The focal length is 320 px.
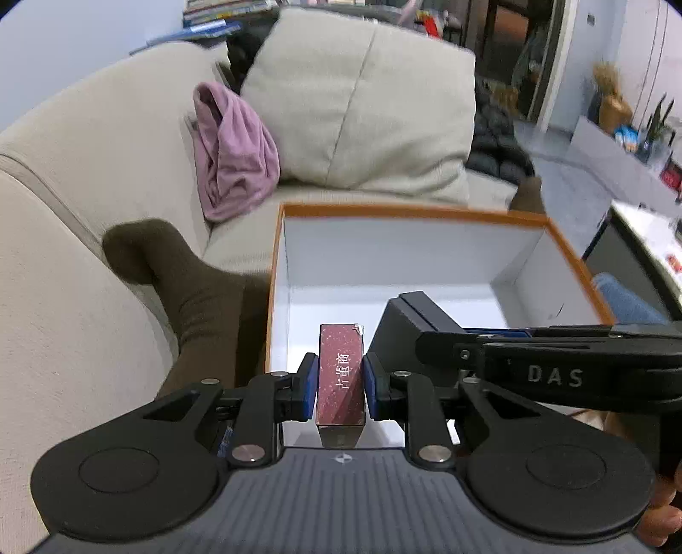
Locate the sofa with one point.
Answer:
[64,341]

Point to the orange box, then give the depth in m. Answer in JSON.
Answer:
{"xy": [426, 212], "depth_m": 0.292}

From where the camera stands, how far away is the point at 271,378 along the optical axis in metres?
0.097

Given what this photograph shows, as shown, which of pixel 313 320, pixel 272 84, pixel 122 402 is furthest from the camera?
pixel 272 84

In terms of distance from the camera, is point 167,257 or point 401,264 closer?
point 167,257

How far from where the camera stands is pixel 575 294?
0.868ft

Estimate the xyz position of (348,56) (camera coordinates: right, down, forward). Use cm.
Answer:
(0.8, -40.7, 45.9)

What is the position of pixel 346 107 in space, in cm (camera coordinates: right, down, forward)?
(0.6, -28.4, 45.2)

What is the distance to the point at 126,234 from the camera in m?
0.266

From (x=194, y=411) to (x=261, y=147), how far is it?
44.3 centimetres

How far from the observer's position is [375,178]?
0.479 m

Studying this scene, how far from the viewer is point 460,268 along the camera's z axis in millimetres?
354

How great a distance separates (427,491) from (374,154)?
1.567ft

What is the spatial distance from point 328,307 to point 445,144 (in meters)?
0.341

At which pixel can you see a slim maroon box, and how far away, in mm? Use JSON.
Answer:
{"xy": [341, 371], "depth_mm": 143}

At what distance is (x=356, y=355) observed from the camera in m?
0.149

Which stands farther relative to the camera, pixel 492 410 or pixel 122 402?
pixel 122 402

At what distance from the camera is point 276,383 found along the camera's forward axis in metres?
0.096

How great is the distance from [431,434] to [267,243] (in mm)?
384

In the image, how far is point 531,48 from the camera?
225.3 centimetres
